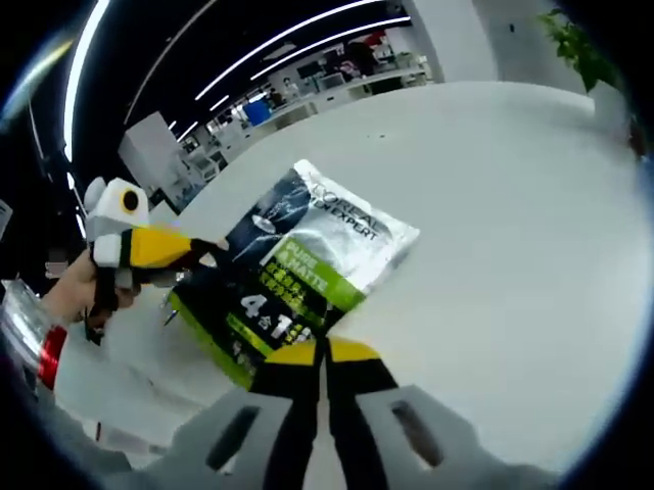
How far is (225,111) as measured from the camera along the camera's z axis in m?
4.174

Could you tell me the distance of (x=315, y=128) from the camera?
1.920 feet

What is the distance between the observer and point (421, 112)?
0.349 m

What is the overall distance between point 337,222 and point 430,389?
12.0 centimetres

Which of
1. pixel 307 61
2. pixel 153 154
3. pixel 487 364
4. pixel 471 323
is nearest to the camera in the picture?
pixel 487 364

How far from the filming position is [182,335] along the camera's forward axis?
185mm

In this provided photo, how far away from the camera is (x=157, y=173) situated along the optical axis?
3.120m

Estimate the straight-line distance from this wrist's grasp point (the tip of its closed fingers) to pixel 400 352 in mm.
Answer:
40

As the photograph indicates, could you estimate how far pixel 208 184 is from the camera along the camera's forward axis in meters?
0.737

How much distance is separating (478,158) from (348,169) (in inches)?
6.63

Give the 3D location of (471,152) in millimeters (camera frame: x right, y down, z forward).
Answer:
(172, -107, 192)

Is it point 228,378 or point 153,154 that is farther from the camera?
point 153,154

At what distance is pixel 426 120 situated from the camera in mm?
306

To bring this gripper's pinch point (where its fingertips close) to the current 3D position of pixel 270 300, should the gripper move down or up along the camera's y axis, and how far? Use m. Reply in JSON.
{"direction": "up", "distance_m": 0.019}

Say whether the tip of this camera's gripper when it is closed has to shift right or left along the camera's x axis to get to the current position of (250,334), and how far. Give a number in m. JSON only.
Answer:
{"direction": "left", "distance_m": 0.059}

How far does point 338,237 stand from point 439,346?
0.093 meters

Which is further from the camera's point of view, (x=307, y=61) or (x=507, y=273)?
(x=307, y=61)

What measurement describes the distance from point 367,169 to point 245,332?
0.735 ft

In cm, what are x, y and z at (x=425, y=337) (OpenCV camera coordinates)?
(5.5, 5.1, 10.0)

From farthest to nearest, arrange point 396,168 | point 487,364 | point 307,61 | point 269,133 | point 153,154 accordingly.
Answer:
point 307,61 → point 153,154 → point 269,133 → point 396,168 → point 487,364

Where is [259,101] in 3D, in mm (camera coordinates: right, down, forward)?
(-868, -1876, 2283)

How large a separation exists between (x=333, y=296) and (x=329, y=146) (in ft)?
1.109

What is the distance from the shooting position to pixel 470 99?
333mm

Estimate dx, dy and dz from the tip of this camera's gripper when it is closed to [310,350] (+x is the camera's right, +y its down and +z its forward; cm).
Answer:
(-1.8, -0.3, -3.3)

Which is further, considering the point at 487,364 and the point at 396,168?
the point at 396,168

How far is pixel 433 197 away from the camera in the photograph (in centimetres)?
17.1

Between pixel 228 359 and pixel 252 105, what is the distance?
298.2 centimetres
